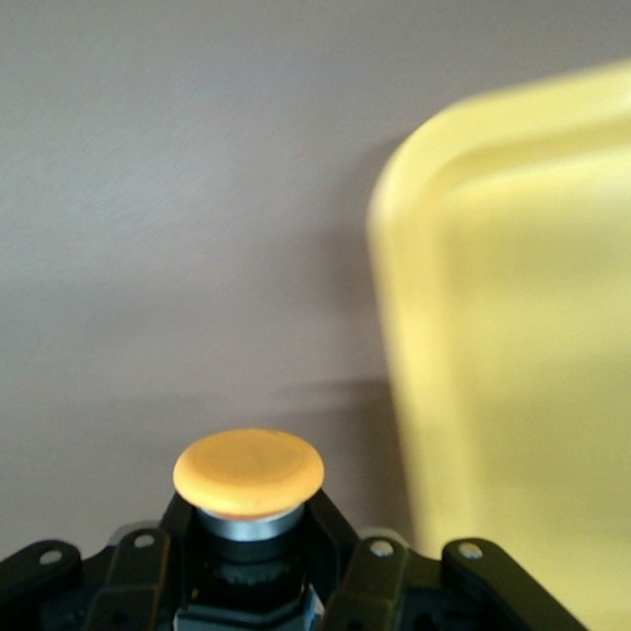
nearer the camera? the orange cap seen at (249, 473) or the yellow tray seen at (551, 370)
That's the orange cap.
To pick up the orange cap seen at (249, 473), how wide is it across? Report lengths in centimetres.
Best guess: 4 centimetres.
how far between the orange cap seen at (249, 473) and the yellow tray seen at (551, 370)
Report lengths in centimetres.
My estimate is 14 centimetres.
